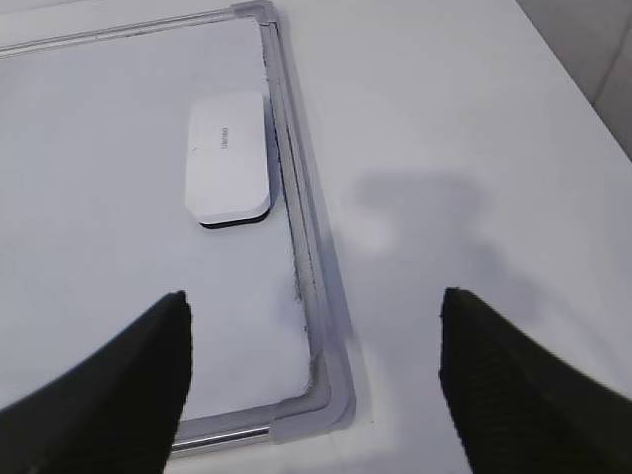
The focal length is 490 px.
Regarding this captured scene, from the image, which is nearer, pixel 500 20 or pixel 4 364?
pixel 4 364

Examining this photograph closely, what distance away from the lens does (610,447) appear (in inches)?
2.41

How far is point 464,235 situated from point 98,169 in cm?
30.2

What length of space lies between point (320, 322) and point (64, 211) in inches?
9.03

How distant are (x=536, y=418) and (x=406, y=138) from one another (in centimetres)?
36.1

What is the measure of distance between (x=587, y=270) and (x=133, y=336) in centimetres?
32.0

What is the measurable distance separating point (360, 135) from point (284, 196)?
0.094 meters

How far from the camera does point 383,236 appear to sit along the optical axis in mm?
359

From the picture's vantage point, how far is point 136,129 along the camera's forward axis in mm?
440

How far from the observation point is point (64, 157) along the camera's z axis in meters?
0.427

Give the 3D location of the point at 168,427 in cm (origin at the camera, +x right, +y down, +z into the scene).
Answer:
(-3.2, 4.1, 10.8)

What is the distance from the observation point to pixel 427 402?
0.960ft

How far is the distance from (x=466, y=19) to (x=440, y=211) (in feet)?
0.828

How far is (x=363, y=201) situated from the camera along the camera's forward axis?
0.378 m

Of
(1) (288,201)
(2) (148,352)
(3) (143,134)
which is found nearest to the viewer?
(2) (148,352)

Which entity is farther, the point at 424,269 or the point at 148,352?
the point at 424,269

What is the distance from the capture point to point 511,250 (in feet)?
1.131

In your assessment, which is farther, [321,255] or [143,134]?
[143,134]

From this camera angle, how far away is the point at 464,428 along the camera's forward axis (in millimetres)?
106

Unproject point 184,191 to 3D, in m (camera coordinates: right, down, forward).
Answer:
(-0.106, -0.037, 0.394)

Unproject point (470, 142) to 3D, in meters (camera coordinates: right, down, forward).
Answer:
(0.128, -0.078, 0.405)

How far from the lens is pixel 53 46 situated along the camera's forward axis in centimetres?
52.7

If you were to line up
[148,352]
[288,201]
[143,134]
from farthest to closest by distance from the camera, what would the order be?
[143,134]
[288,201]
[148,352]
